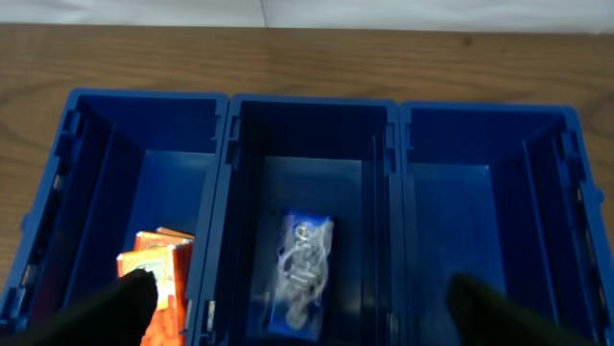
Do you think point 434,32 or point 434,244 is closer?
point 434,244

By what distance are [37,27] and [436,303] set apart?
0.448 meters

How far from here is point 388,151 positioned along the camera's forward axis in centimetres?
18.1

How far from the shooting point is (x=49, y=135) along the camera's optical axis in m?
0.279

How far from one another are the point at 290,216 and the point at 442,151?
12.3 centimetres

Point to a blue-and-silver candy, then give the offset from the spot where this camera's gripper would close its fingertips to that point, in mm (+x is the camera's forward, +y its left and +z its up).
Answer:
(305, 252), offset (111, 0, -20)

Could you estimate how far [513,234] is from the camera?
0.217m

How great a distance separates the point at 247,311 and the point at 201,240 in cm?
8.4

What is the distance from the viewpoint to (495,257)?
0.751 ft

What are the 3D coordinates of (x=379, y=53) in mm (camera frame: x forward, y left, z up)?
(296, -70, 116)

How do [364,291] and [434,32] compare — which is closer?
[364,291]

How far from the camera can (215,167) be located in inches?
6.97

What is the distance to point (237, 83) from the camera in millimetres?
290

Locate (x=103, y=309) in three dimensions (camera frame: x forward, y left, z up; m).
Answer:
(0.071, 0.046, -0.031)

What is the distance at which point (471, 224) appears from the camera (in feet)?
0.778

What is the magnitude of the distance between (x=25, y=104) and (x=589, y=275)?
1.448 ft

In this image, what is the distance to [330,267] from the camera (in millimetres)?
211

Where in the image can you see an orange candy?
(158, 274)

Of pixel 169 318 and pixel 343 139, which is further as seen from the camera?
pixel 343 139
